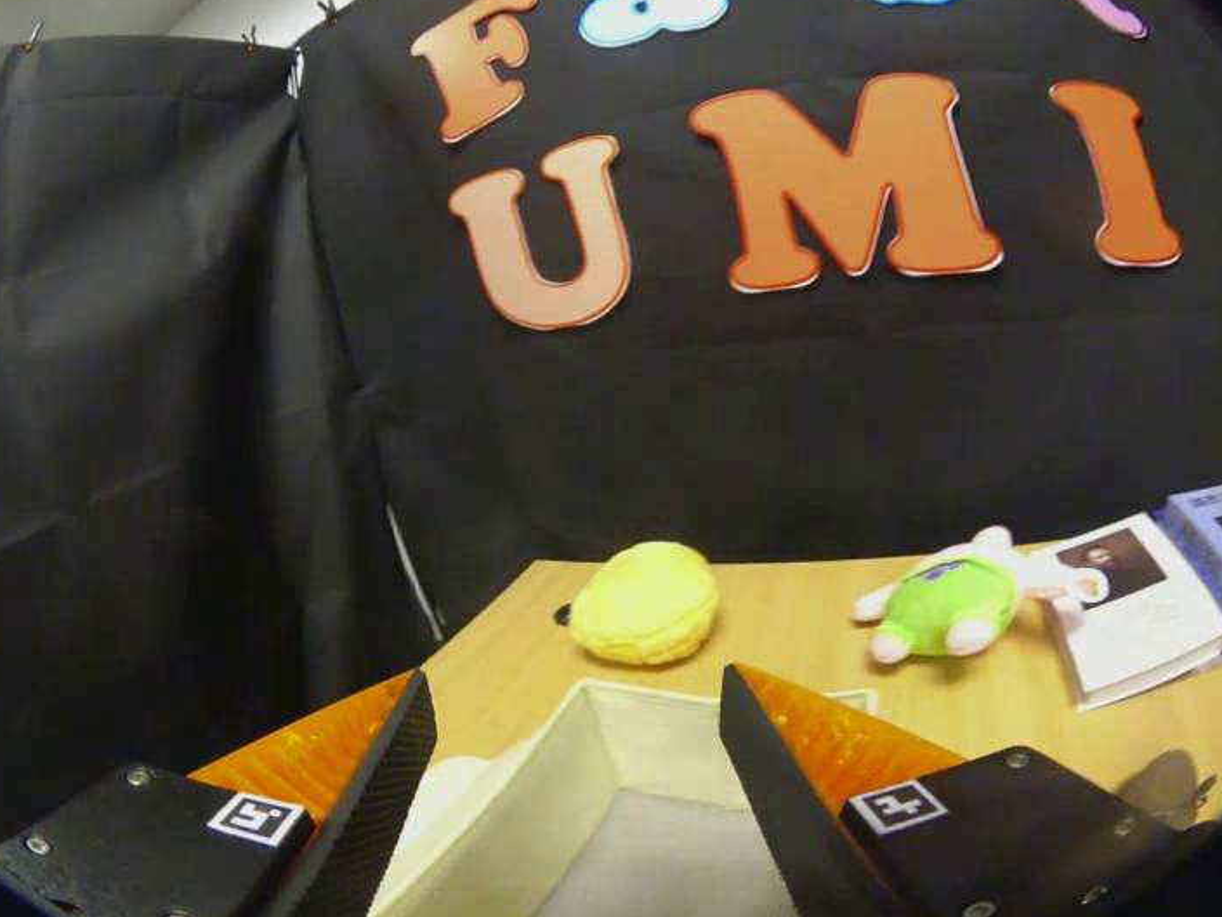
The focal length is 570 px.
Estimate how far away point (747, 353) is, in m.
0.707
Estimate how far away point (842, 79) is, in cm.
51.1
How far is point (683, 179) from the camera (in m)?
0.660
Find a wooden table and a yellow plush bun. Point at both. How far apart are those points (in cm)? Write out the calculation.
Wooden table: at (802, 627), depth ≈ 54.2 cm
Yellow plush bun: at (643, 603), depth ≈ 52.4 cm
Gap across the image ≈ 18.4 cm
Depth gap = 54.2 − 52.4 = 1.8 cm
Total distance = √(gap across the image² + depth gap²) = √(18.4² + 1.8²) = 18.5 cm
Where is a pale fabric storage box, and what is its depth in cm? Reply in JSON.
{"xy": [492, 853], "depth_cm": 22.4}
